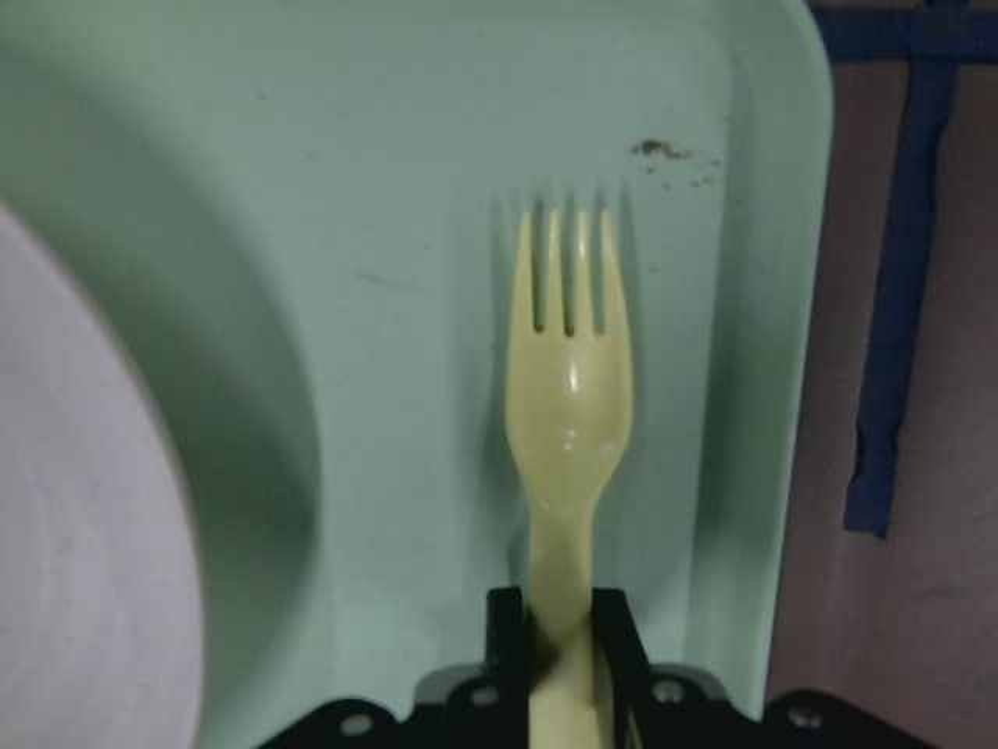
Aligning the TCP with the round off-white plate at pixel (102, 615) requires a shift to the left.
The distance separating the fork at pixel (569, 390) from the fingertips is 0.059 meters.
